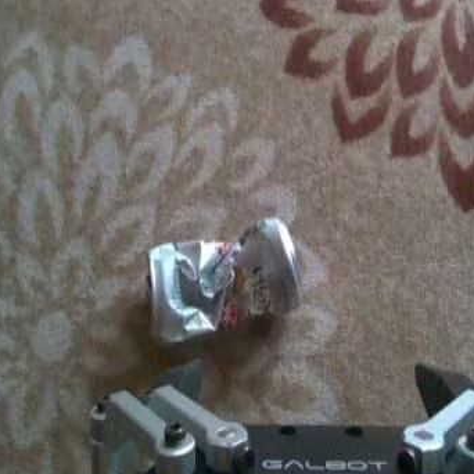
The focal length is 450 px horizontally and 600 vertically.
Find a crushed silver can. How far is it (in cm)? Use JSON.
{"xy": [223, 284], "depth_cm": 33.3}
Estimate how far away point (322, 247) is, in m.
0.384
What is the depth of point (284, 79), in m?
0.439
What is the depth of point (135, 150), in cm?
38.8
